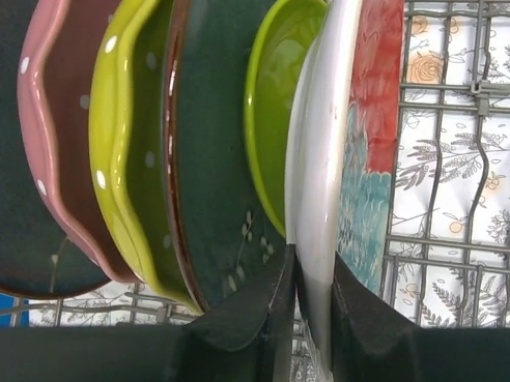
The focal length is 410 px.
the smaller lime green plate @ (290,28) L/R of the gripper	Left
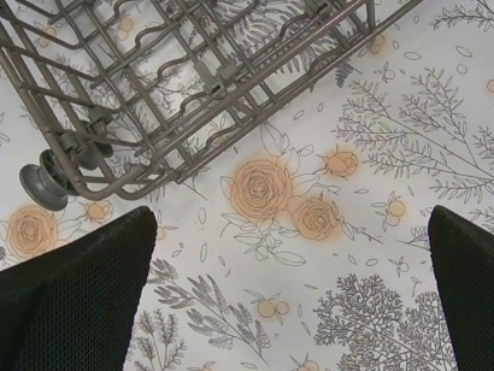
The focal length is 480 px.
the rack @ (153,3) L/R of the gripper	Left
